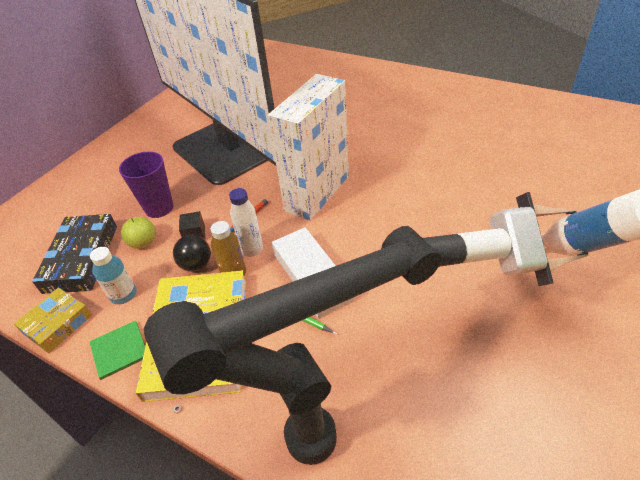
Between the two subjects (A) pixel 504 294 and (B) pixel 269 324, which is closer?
(B) pixel 269 324

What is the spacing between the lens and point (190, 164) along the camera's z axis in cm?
111.8

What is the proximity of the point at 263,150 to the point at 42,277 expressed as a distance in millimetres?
460

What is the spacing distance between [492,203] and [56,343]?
822 millimetres

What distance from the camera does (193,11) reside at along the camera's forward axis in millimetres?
892

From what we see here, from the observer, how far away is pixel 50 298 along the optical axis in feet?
2.737

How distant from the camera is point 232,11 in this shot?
30.86 inches

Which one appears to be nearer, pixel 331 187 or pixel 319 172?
pixel 319 172

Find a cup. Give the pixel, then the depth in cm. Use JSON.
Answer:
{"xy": [148, 185], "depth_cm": 93.5}

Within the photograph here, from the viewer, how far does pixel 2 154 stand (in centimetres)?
104.3

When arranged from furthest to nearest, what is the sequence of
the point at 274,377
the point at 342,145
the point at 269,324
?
1. the point at 342,145
2. the point at 274,377
3. the point at 269,324

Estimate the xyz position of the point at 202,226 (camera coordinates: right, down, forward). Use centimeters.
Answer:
(-22.7, -2.6, 94.4)

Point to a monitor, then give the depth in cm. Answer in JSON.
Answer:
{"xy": [215, 80], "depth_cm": 97.1}

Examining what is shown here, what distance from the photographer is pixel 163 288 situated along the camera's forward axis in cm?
83.4

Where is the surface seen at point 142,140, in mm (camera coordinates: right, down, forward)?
(-440, -247, 1212)

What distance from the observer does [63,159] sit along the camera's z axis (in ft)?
3.848

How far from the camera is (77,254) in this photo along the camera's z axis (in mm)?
895

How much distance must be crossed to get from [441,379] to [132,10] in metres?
1.124

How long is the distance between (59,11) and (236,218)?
655 mm
